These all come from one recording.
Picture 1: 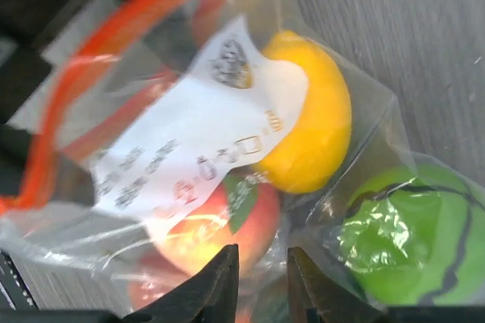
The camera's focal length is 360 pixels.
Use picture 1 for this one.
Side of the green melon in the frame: right.
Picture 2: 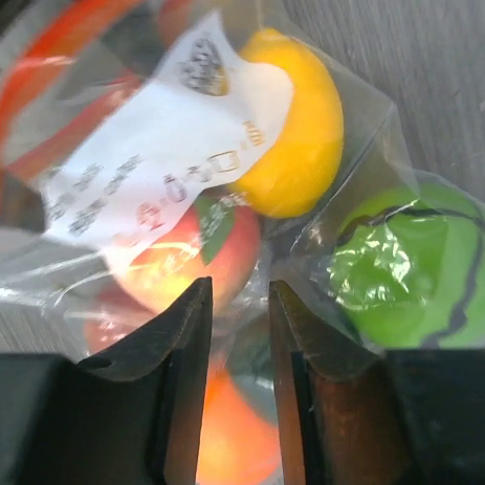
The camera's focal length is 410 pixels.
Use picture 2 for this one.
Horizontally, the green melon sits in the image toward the right.
